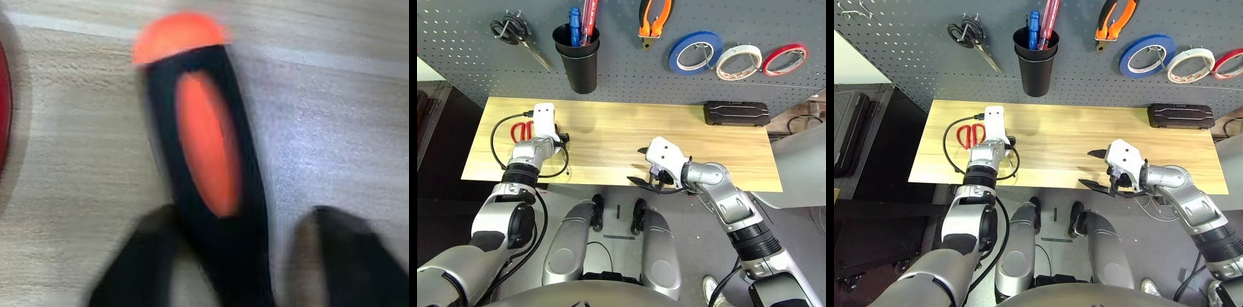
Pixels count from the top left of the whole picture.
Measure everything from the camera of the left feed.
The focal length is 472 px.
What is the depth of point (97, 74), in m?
0.117
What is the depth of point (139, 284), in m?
0.085
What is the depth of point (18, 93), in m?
0.118
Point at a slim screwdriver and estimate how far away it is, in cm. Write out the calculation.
Location: (213, 233)
Opposite edges: (174, 201), (262, 179)
Size in pixels = √((262 - 174)² + (201 - 179)²) = 91 px
Actual size ≈ 2.0 cm
Depth = focal length × actual size / size in pixels = 472 × 2.0 / 91 = 10.4 cm
